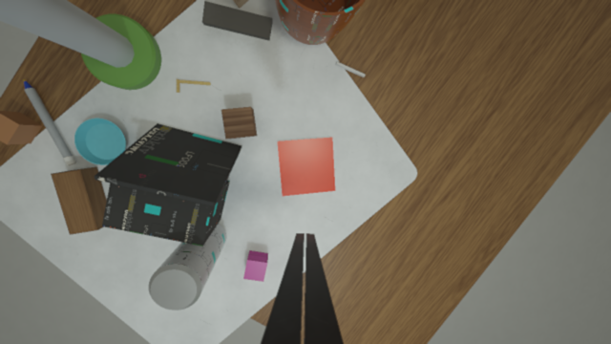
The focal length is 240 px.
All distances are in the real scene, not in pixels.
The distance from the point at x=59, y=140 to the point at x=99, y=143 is 4.6cm.
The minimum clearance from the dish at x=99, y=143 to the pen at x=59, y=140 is 1.8cm.
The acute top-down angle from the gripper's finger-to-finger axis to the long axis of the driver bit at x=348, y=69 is 19 degrees.
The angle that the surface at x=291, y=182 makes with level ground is 0 degrees.
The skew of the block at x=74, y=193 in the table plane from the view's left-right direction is 82 degrees.
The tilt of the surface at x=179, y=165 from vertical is 29 degrees.
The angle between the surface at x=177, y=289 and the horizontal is 0 degrees.
